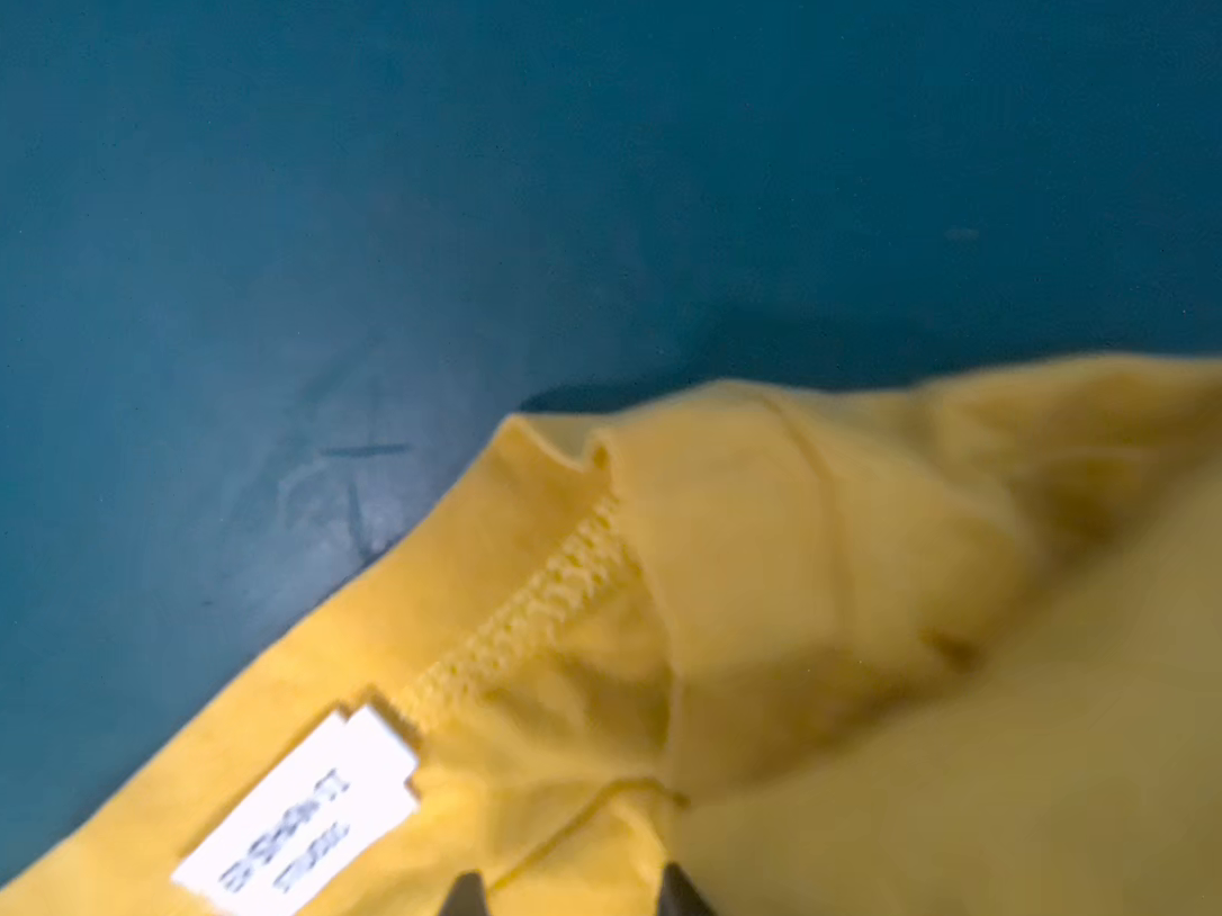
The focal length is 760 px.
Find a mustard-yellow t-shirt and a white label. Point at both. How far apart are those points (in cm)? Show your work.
Mustard-yellow t-shirt: at (909, 656), depth ≈ 8.8 cm
White label: at (331, 801), depth ≈ 10.8 cm
Offset in the image plane ≈ 7.8 cm
Depth offset = 10.8 − 8.8 = 2.0 cm
Total distance = √(offset in the image plane² + depth offset²) = √(7.8² + 2.0²) = 8.1 cm
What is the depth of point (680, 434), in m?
0.083
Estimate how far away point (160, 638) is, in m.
0.107
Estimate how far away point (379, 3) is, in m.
0.081
